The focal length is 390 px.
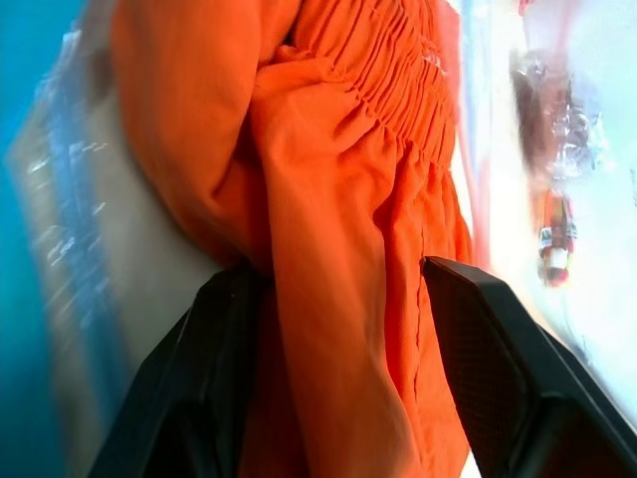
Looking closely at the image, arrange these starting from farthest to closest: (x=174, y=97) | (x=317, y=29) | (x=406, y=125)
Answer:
1. (x=406, y=125)
2. (x=317, y=29)
3. (x=174, y=97)

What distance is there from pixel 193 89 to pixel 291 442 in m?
0.072

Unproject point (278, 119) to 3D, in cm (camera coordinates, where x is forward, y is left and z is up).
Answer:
(8.0, 0.7, 2.5)

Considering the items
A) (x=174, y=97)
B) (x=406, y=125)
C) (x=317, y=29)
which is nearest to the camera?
(x=174, y=97)

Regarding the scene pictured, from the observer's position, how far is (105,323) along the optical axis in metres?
0.077

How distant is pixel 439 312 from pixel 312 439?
4.0 centimetres

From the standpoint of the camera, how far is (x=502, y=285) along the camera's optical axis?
80 millimetres

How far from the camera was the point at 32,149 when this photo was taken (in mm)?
73

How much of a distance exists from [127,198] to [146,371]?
0.126 ft

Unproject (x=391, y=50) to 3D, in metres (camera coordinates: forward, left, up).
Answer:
(0.119, -0.024, 0.058)

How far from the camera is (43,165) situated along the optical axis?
74mm

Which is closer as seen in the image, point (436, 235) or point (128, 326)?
point (128, 326)

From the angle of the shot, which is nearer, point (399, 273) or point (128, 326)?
point (128, 326)

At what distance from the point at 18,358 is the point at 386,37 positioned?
12.1 centimetres

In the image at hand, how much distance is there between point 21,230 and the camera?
7.0 cm

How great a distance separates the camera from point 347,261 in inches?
3.55

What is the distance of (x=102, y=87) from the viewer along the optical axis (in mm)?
79

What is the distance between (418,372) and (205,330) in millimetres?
76

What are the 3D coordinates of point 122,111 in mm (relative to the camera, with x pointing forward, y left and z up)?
(79, 39, 27)

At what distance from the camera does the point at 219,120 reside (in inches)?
2.91

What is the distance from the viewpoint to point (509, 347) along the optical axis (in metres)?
0.063

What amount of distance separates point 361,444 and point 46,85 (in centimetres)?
9.6

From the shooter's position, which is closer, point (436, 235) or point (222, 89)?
point (222, 89)
